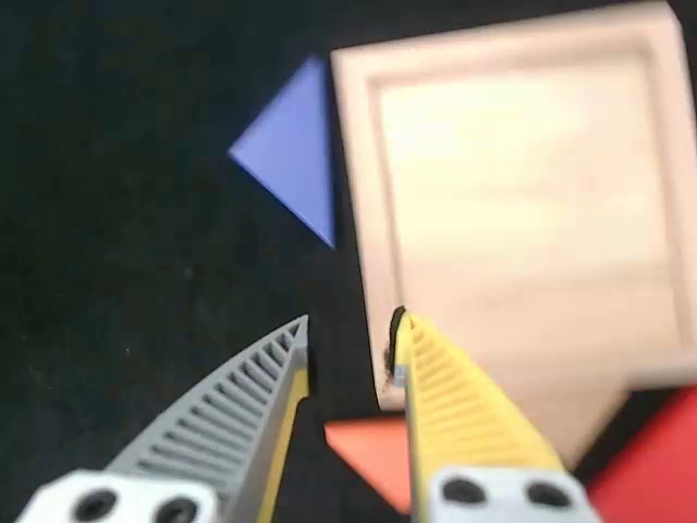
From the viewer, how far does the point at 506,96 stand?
0.590ft

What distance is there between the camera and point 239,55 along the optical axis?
0.18m

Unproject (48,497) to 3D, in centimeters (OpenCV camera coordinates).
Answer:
(-4.1, 3.4, 7.0)

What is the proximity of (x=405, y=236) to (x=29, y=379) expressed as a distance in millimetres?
144

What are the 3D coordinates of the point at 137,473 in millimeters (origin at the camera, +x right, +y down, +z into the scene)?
(-31, 34, 79)

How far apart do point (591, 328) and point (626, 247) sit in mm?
31

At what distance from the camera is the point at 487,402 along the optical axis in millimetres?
97

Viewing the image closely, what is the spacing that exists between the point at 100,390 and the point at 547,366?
6.17 inches

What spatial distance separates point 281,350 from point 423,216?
85 mm

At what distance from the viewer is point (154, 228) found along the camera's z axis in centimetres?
18.0

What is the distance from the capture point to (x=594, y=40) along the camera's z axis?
0.18 metres

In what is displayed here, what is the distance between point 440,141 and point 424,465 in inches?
4.95

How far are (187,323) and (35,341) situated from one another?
55mm

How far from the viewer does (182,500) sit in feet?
0.23

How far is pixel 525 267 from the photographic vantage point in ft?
0.58

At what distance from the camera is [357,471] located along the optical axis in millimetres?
174

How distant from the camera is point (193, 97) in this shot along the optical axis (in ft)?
0.60

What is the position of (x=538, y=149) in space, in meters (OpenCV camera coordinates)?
(0.072, -0.038, 0.179)
